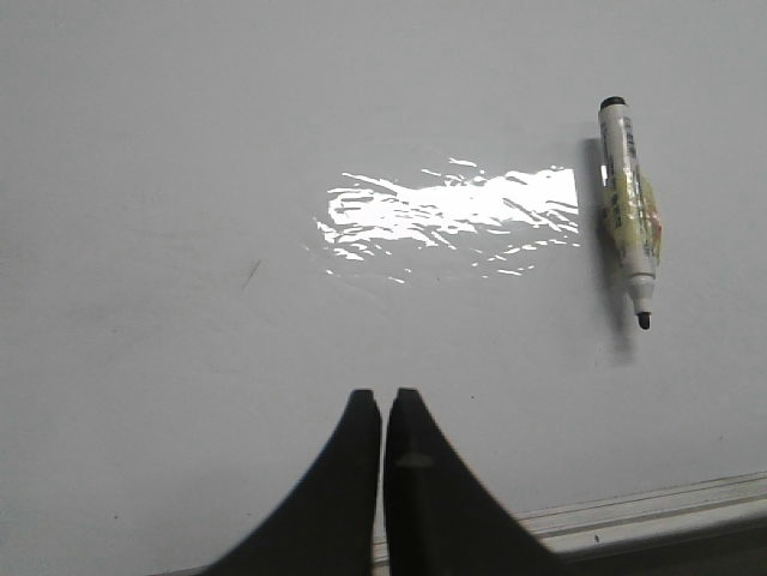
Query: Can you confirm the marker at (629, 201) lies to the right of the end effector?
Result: Yep.
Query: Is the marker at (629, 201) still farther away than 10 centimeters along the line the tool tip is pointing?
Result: Yep.
